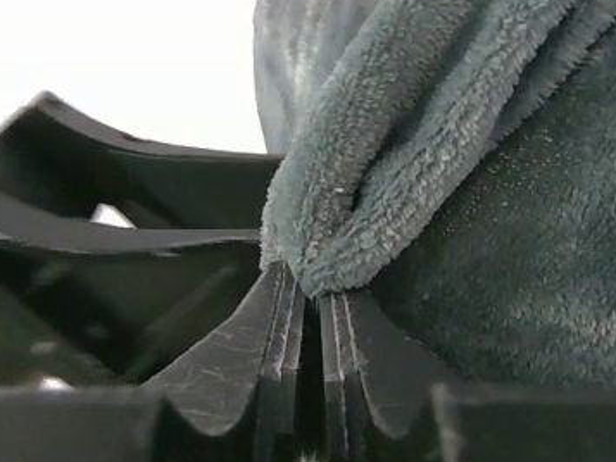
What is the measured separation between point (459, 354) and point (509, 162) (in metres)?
0.038

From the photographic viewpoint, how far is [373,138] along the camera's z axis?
0.113m

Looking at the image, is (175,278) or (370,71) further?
(175,278)

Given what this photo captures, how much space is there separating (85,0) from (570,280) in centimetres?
80.0

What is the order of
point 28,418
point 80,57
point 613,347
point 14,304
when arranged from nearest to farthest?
1. point 28,418
2. point 613,347
3. point 14,304
4. point 80,57

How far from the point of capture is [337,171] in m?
0.115

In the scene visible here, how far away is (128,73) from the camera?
2.703ft

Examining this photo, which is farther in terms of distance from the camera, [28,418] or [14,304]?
[14,304]

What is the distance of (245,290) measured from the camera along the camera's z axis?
0.705 ft

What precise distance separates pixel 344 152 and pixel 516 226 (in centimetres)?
3.4

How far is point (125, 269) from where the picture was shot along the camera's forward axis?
205 millimetres

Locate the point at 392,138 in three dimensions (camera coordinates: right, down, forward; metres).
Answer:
(0.014, -0.016, 0.114)

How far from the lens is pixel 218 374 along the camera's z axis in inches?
3.25

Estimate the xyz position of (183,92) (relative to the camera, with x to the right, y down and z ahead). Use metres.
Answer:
(-0.156, -0.176, 0.847)

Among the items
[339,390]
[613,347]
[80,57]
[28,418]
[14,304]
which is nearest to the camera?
[28,418]

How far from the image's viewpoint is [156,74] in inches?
32.83

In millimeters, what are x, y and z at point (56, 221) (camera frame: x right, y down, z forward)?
(-75, -3, 203)

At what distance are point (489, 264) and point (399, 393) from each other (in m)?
0.055

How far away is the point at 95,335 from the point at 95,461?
0.187 meters

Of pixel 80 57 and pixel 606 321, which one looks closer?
pixel 606 321

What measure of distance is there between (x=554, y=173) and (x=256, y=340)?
58 mm

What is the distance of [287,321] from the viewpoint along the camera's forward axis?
10.5cm

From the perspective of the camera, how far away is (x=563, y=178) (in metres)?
0.113
